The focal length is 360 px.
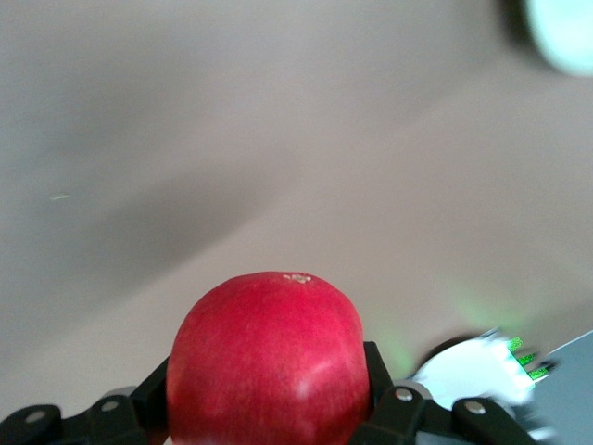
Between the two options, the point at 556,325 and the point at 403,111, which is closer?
the point at 403,111

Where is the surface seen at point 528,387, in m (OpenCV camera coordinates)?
(0.366, 0.261, 0.565)

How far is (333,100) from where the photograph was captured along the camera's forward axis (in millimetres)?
298

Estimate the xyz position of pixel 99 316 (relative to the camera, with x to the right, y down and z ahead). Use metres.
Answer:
(-0.202, 0.094, 0.360)

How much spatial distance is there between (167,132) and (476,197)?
33.5cm

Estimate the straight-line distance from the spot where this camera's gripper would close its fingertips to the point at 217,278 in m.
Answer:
0.22

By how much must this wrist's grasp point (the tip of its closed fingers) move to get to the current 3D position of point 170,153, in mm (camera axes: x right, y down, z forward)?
(-92, -116, 123)

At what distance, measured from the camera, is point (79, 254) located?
31.5 cm

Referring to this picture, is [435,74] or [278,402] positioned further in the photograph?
[435,74]

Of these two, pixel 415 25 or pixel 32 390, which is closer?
pixel 415 25

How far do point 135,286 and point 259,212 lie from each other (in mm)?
144

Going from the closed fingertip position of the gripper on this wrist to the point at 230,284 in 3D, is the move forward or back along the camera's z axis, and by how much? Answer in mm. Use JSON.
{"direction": "back", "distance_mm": 27}

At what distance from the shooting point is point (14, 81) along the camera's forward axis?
23.2 centimetres

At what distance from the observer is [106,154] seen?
0.896ft

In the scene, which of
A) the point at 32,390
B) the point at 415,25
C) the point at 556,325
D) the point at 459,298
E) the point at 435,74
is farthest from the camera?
the point at 556,325

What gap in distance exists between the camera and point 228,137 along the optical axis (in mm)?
292

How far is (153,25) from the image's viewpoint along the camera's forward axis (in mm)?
234

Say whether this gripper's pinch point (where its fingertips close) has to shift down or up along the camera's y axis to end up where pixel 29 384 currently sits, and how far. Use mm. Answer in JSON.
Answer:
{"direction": "down", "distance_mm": 115}

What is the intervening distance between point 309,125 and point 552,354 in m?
0.74

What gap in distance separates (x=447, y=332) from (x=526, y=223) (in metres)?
0.21

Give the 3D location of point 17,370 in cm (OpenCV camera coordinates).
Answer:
(-29.4, 15.3, 37.2)

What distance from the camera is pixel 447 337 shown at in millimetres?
575

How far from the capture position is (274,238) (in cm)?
36.4

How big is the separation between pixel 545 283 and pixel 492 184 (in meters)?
0.27

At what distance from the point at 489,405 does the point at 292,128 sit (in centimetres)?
24.8

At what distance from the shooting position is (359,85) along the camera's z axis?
0.30m

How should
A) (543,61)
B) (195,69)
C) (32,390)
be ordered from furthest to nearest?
(32,390) → (543,61) → (195,69)
